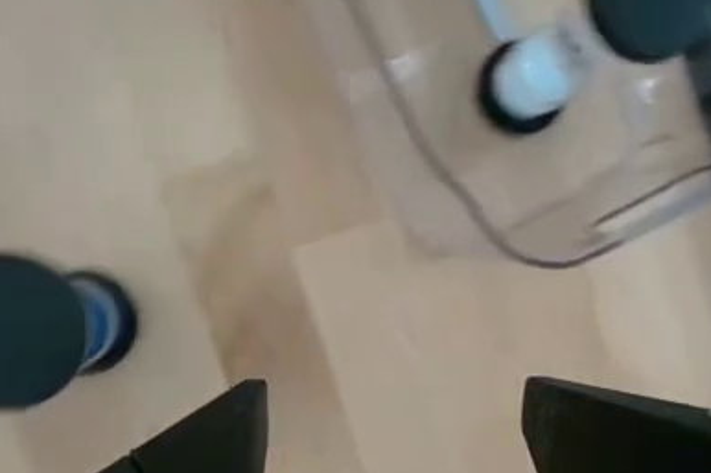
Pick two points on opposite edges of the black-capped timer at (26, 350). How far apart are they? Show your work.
True size: about 4.4 cm
Edge pixels: (26, 256), (26, 407)
Apparent size = 407 - 256 = 151 px
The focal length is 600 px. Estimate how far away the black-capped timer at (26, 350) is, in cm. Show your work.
Distance from the camera = focal length * true size / apparent size = 600 * 4.4 / 151 = 17.5 cm
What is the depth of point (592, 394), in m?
0.089
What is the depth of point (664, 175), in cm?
32.3
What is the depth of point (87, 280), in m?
0.259
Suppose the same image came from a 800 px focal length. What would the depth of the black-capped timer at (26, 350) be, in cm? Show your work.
Distance from the camera = focal length * true size / apparent size = 800 * 4.4 / 151 = 23.3 cm
